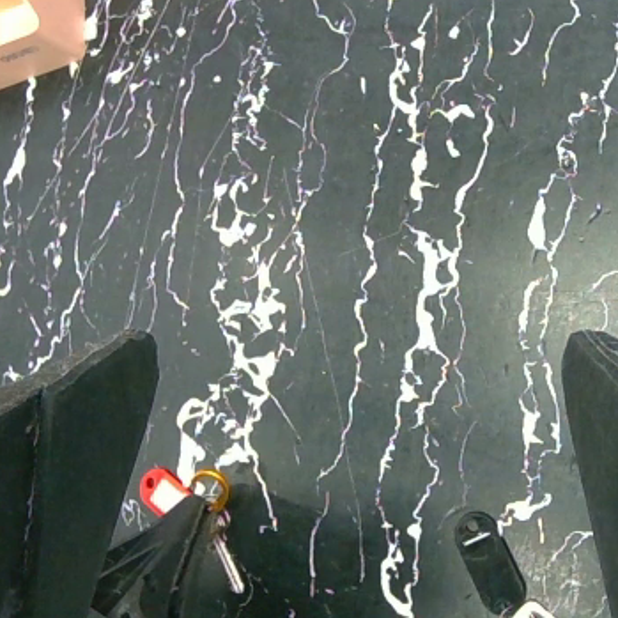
Check whether the black-headed key measures more than 5 cm from side to side. Return a boolean. false
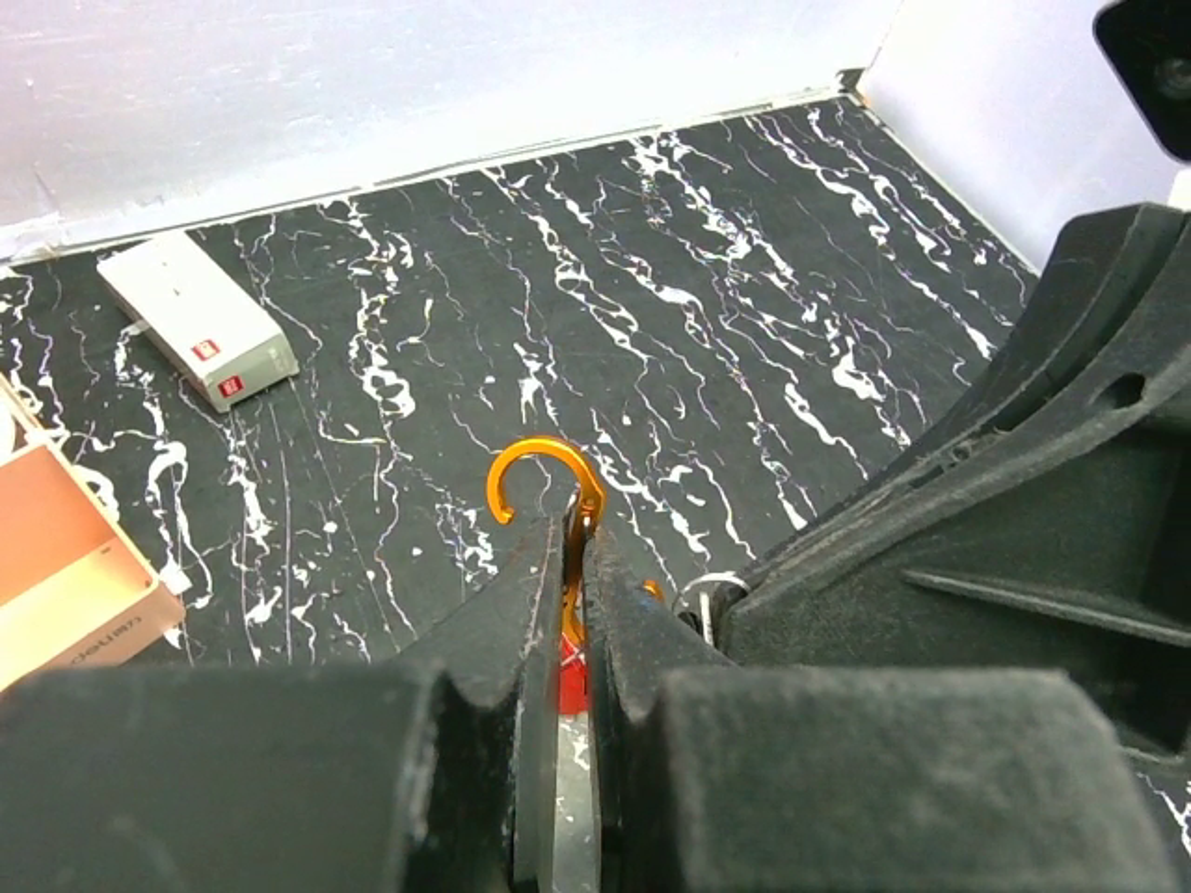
Check whether the small white box measures more than 3.1 cm from side to side. Return a boolean. true
